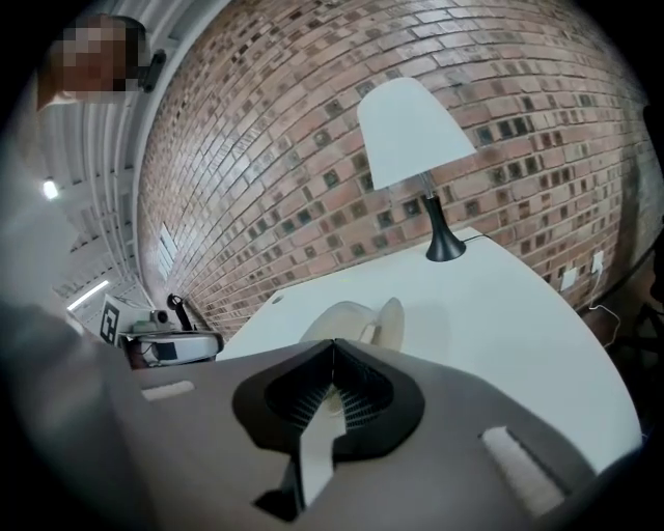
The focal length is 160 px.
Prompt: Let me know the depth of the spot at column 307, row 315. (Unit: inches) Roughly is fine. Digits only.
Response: 16

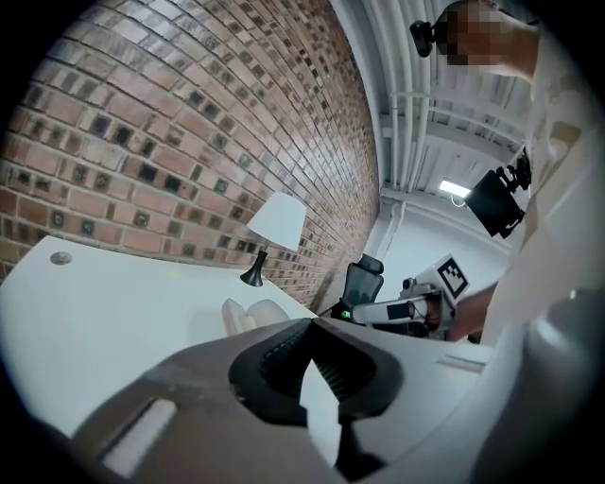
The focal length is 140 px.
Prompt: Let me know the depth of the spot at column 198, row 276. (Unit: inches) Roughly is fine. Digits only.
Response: 15

